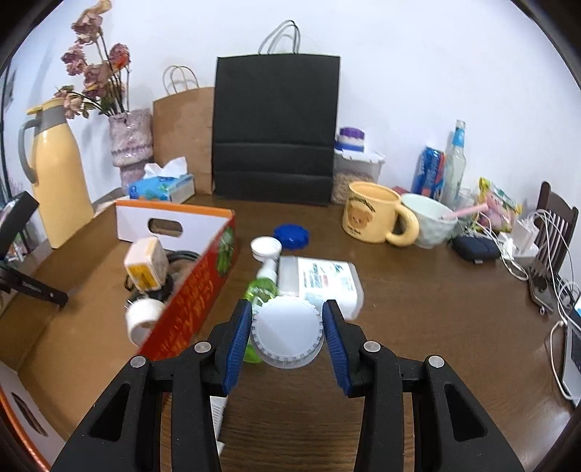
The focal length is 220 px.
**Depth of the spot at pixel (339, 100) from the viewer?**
43.5 cm

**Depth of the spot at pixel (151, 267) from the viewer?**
18.5 cm

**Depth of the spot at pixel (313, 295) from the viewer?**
19.6 cm

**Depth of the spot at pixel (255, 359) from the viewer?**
17.1 cm

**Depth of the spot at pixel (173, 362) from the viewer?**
6.9 cm

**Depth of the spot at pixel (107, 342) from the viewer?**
16.1 cm

